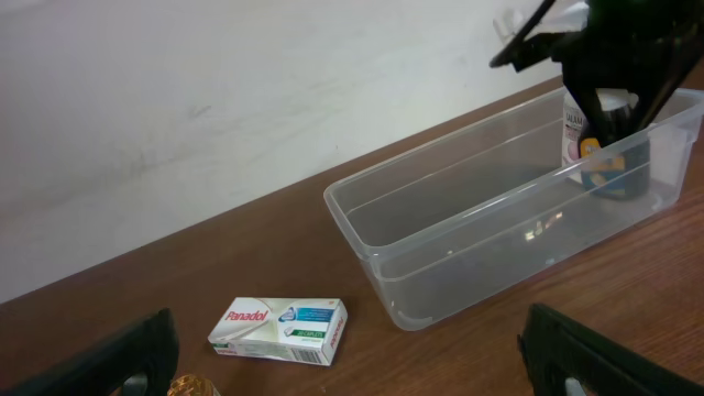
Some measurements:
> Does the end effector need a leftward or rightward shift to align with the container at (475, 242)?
right
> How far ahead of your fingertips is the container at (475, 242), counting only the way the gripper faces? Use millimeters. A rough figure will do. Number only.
157
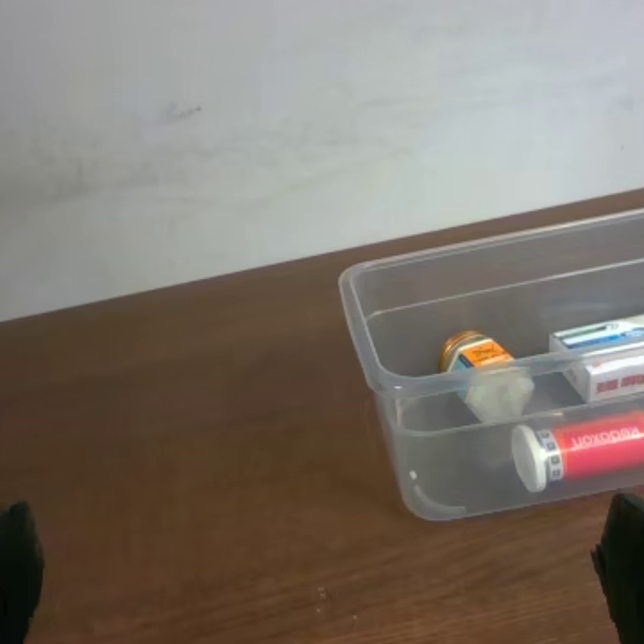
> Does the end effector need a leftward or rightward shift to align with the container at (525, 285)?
right
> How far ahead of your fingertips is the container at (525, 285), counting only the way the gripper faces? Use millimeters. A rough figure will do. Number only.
272
